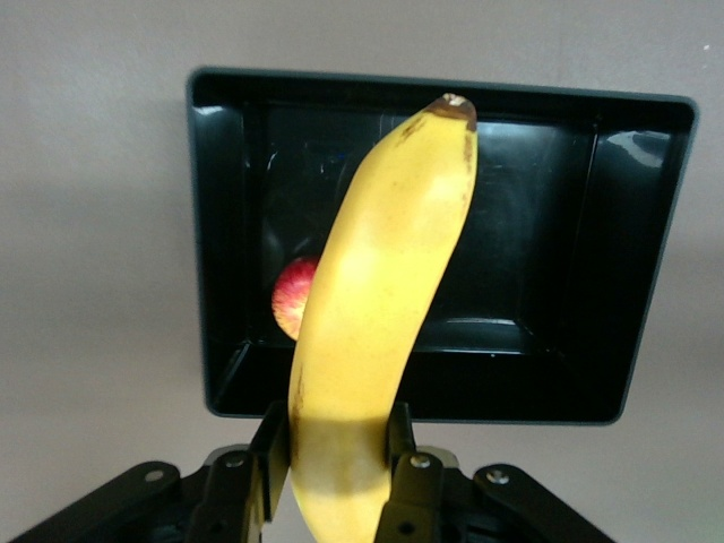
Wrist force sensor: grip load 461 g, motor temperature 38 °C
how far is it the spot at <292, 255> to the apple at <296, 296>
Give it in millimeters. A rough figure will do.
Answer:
Roughly 68 millimetres.
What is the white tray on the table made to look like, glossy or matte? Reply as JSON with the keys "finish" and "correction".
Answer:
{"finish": "glossy", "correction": "The tray is black, not white."}
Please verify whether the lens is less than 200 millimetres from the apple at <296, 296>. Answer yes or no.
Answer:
no
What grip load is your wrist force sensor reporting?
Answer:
The grip load is 461 g.
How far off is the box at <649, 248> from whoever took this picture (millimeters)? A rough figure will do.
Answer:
The box at <649, 248> sits about 312 millimetres away.
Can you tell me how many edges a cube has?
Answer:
A cube has 12 edges.
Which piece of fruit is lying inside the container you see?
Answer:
The red apple.
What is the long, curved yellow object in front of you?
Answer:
A banana.
